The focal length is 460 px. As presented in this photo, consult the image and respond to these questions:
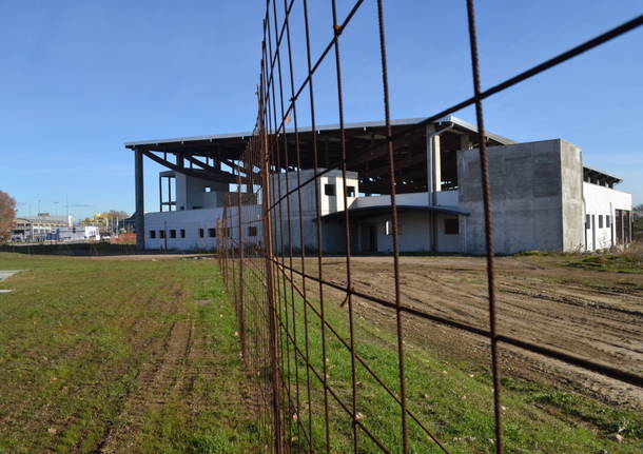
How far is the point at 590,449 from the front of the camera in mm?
3945

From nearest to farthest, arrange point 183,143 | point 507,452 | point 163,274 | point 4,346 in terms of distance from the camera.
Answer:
point 507,452 < point 4,346 < point 163,274 < point 183,143

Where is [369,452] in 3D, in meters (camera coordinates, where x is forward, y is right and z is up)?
(3.83, 0.40, -1.89)

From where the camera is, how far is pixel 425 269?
1952 centimetres

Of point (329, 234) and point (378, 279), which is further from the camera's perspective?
point (329, 234)

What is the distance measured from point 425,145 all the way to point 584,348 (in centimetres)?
2607

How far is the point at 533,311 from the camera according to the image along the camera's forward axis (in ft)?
33.6

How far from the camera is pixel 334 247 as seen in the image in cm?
3391

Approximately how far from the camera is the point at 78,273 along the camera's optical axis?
68.3 feet

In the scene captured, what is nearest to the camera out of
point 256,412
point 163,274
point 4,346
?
point 256,412

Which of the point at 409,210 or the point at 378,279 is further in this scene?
the point at 409,210

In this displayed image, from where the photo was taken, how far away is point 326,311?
9781 mm

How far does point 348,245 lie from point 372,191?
49166 mm

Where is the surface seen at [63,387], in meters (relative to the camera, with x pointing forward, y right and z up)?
(5.40, -3.04, -1.89)

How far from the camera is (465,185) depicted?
26312 mm

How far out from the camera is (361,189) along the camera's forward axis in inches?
1951

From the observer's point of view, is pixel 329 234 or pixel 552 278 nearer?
pixel 552 278

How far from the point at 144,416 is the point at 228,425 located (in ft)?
2.87

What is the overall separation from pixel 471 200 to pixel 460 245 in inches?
142

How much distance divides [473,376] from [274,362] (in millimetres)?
3684

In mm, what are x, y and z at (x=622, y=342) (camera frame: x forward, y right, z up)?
(7559, 4965, -1913)

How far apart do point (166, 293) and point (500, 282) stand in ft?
34.2

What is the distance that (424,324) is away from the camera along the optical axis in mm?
9031
